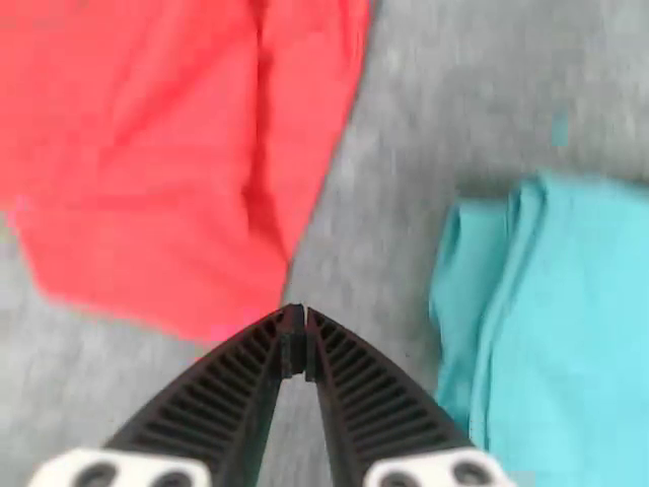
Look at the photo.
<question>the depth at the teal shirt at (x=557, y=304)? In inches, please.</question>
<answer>8.0</answer>
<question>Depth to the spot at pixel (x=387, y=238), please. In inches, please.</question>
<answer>8.8</answer>
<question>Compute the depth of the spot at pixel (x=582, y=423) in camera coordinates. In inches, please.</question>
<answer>8.4</answer>
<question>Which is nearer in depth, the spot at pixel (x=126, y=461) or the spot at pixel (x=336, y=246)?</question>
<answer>spot at pixel (x=126, y=461)</answer>
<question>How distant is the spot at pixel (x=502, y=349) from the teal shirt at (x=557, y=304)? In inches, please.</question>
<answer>1.2</answer>
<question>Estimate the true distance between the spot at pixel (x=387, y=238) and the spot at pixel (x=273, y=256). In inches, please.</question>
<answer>2.2</answer>
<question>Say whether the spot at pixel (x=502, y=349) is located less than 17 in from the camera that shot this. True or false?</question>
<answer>true</answer>
